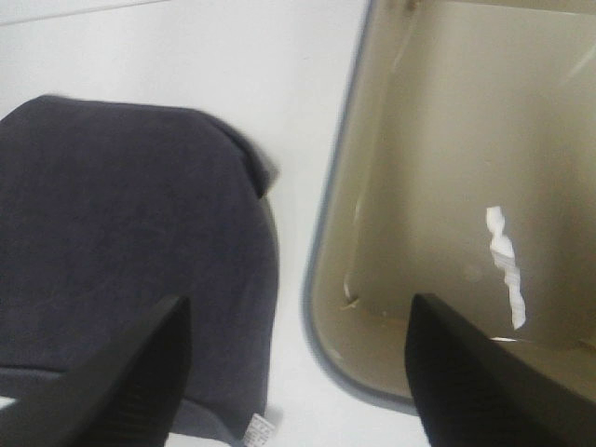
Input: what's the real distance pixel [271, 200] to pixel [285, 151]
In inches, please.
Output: ~2.0 inches
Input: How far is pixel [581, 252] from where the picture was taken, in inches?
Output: ~15.8 inches
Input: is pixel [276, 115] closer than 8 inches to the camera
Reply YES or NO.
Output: NO
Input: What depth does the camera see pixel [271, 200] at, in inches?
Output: ~18.0 inches
